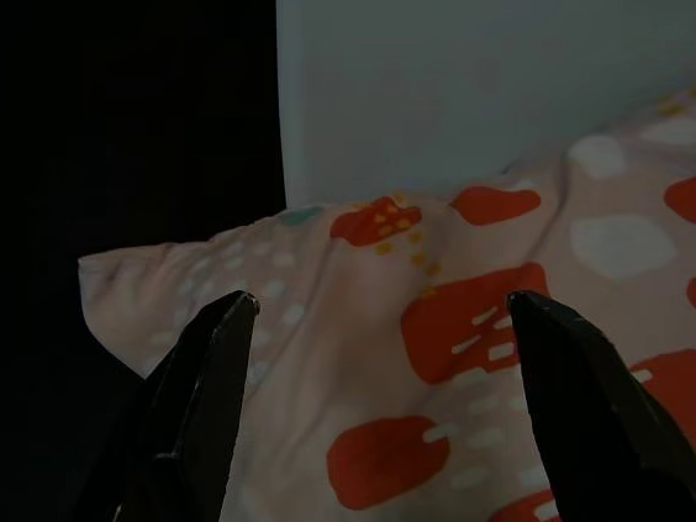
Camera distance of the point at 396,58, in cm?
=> That's 36.7 centimetres.
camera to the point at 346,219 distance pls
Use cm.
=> Around 37.0 centimetres.
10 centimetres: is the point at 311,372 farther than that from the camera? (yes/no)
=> Yes
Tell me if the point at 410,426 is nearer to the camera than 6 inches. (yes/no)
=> No
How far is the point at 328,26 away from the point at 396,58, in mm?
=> About 55 millimetres.
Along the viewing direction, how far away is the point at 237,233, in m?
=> The point at 237,233 sits about 0.374 metres away.
